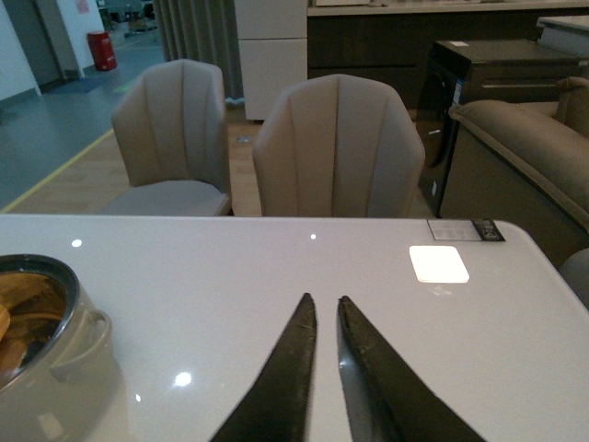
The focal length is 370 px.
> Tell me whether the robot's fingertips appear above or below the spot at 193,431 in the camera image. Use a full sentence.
In the camera image, the robot's fingertips are above the spot at 193,431.
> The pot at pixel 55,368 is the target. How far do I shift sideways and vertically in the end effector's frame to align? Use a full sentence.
Aligning the claw with the pot at pixel 55,368 in the gripper frame takes 23.3 centimeters left and 21.7 centimeters down.
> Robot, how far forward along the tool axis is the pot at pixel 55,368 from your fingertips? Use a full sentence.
To be level with the pot at pixel 55,368, the gripper must still advance 15.1 centimeters.
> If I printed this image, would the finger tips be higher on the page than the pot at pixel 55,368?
Yes.
